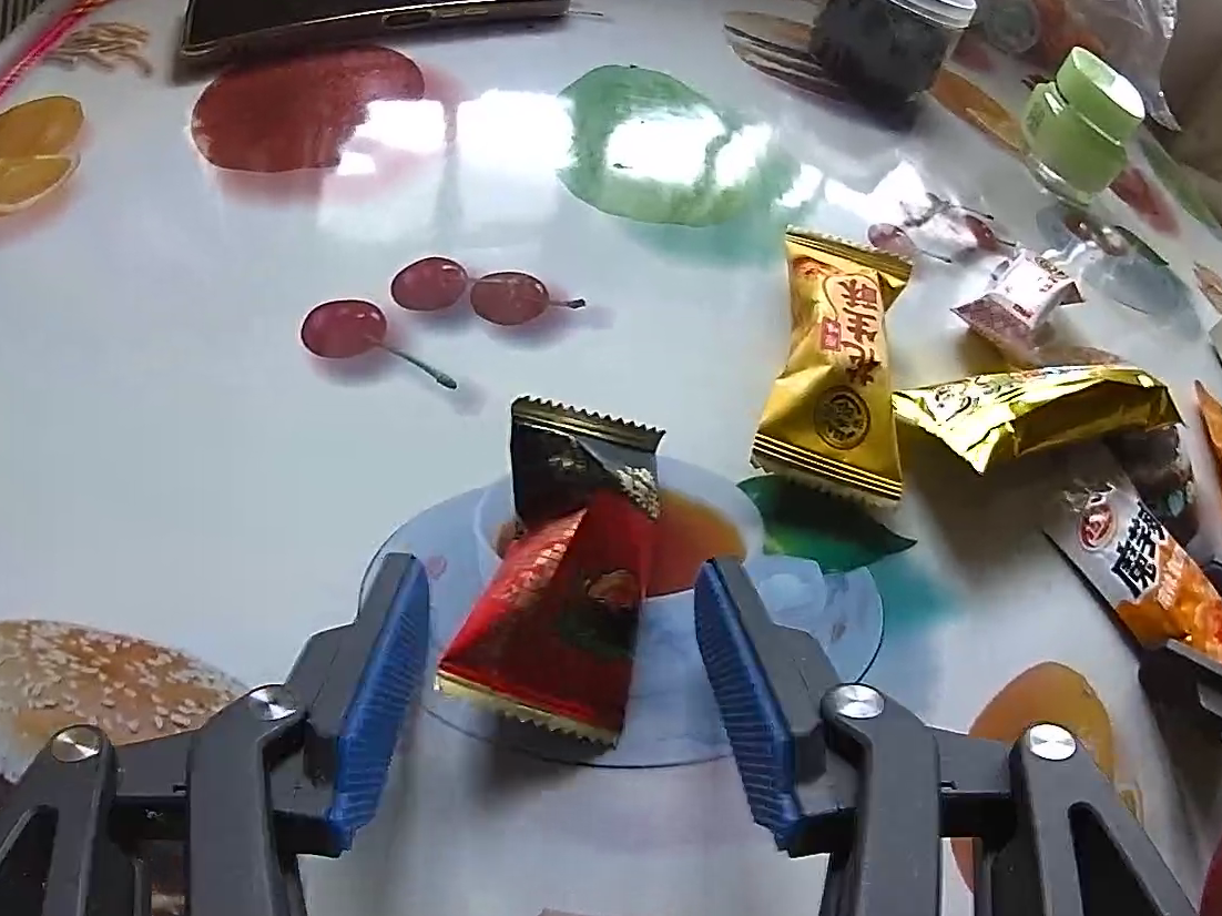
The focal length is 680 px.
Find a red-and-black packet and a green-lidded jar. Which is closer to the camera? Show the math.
Red-and-black packet: at (545, 648), depth ~ 10.8 cm
Green-lidded jar: at (1080, 122), depth ~ 22.8 cm
Compare the depths: 10.8 < 22.8
Closer to the camera: red-and-black packet
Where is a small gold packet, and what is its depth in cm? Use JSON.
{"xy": [827, 431], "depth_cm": 14.5}
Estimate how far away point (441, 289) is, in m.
0.168
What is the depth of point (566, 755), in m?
0.113
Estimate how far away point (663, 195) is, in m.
0.198
